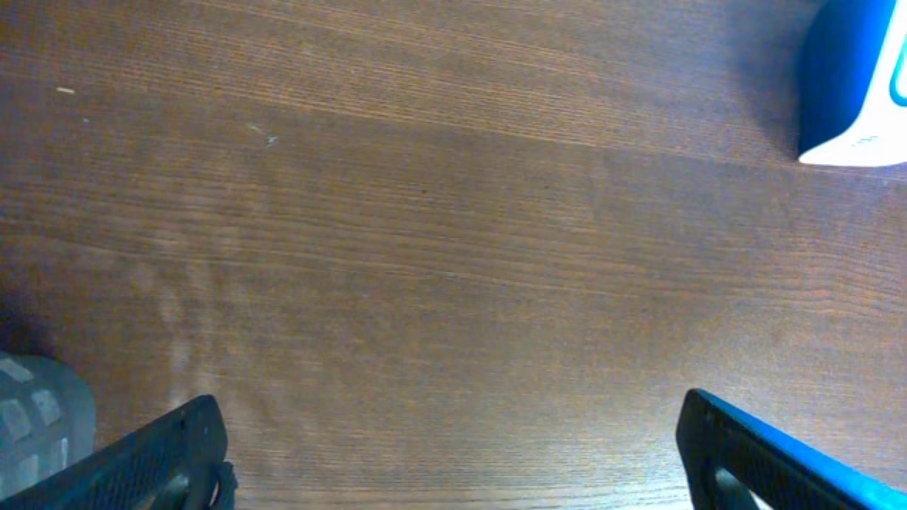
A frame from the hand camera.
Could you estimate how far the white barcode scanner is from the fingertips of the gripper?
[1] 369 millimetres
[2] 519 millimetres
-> 1
